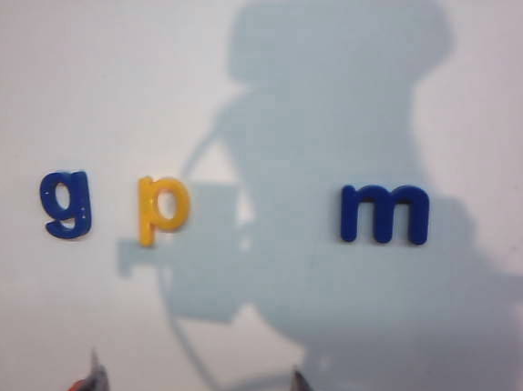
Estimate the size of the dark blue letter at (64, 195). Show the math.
True size ~ 3.2 cm
Opposite edges: (62, 172), (69, 238)
Size in the image = sqrt((69 - 62)**2 + (238 - 172)**2) = 66 px
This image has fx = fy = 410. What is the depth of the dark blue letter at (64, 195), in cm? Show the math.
Depth = focal length * true size / size in the image = 410 * 3.2 / 66 = 19.9 cm
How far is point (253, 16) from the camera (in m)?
0.169
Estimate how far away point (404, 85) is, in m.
0.162
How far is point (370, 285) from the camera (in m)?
0.178
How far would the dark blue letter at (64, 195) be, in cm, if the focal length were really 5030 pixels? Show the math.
Depth = focal length * true size / size in the image = 5030 * 3.2 / 66 = 243.9 cm
